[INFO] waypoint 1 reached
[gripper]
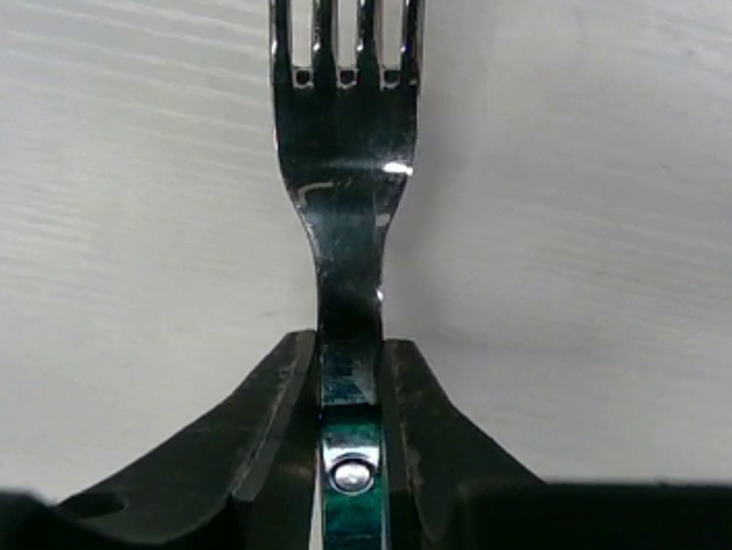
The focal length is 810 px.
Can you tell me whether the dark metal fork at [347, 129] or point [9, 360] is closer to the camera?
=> the dark metal fork at [347, 129]
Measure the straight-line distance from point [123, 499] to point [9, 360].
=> approximately 11.8 centimetres
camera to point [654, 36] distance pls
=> approximately 14.3 centimetres
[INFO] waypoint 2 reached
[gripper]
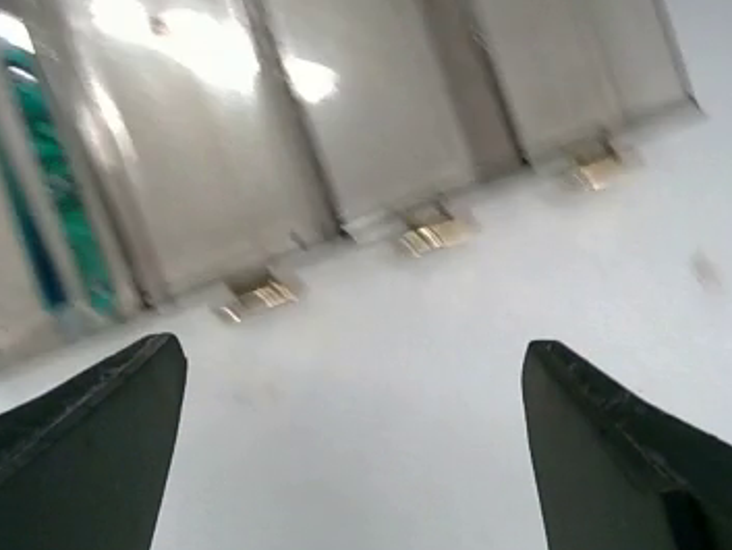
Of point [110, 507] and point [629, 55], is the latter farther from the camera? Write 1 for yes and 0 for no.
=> 1
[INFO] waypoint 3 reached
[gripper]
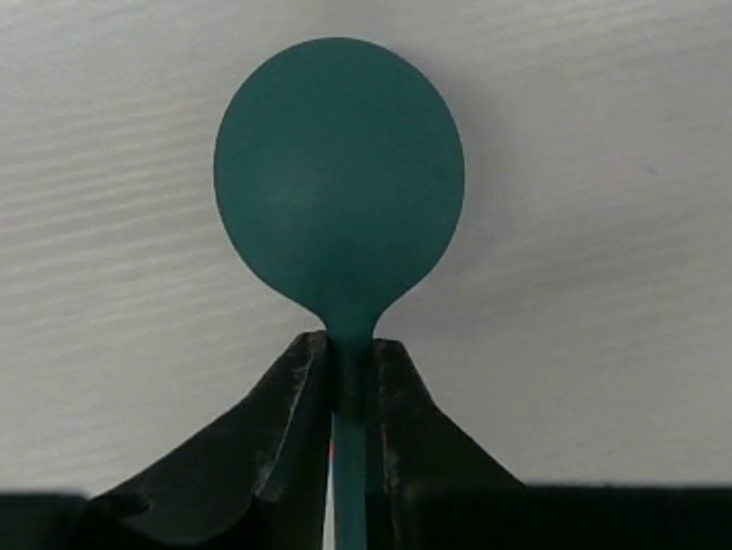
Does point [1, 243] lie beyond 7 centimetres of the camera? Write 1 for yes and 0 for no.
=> 1
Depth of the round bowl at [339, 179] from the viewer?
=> approximately 12.2 centimetres
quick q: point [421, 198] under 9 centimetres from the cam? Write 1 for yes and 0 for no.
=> 0
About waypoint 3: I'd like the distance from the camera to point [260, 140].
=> approximately 12.7 centimetres
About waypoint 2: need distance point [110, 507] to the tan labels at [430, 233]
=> approximately 27.9 centimetres
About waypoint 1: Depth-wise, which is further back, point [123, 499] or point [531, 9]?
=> point [531, 9]
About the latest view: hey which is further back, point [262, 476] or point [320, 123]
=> point [320, 123]
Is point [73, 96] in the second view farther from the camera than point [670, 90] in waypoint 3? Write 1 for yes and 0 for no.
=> 1
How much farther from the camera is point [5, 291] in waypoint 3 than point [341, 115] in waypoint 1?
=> 3.3 centimetres
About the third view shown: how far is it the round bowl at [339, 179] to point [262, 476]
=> approximately 5.2 centimetres
